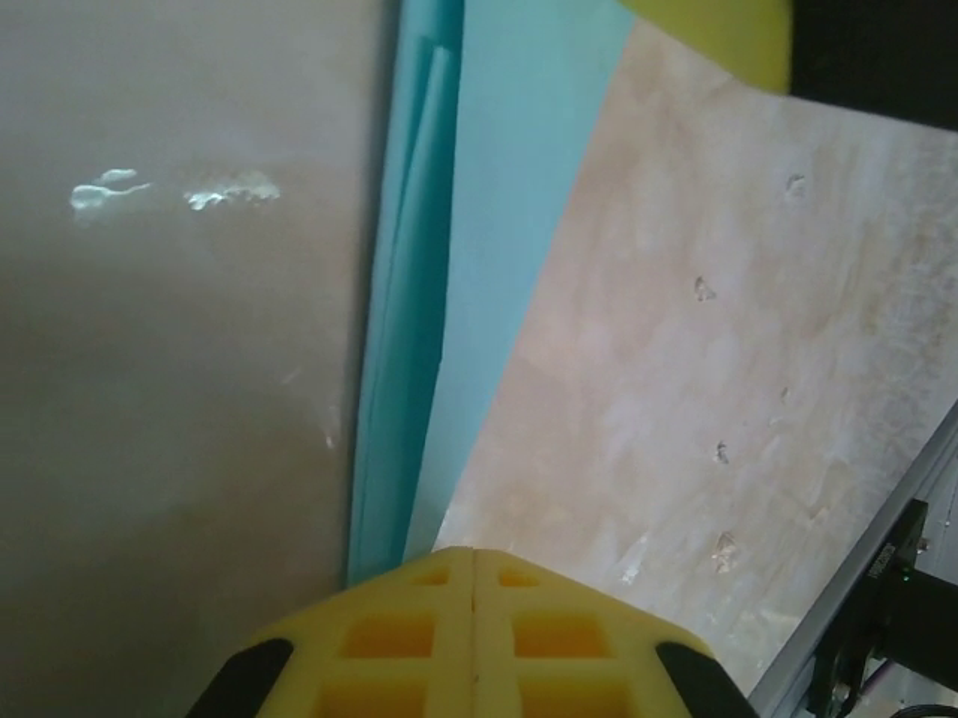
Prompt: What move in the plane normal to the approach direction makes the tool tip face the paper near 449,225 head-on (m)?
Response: 0.004 to the left / 0.053 up

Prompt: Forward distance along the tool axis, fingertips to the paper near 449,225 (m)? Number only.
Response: 0.016

